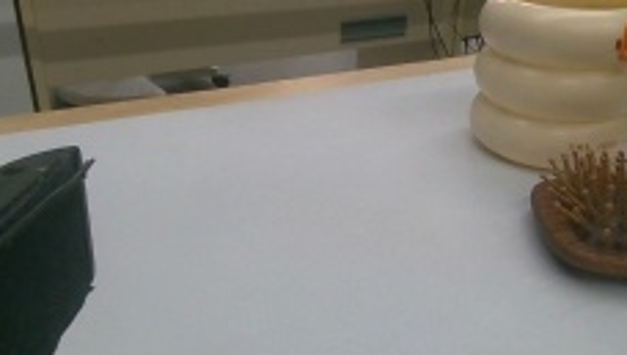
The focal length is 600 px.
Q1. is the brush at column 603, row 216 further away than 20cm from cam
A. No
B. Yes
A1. B

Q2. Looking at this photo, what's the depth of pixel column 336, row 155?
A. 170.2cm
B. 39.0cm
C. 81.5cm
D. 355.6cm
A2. B

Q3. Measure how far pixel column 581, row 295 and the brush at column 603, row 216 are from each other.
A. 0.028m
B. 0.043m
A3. B

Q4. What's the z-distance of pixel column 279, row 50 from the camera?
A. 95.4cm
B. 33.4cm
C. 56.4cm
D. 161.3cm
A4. D

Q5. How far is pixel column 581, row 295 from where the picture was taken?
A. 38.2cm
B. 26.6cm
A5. B

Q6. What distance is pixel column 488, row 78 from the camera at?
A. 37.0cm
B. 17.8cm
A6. A

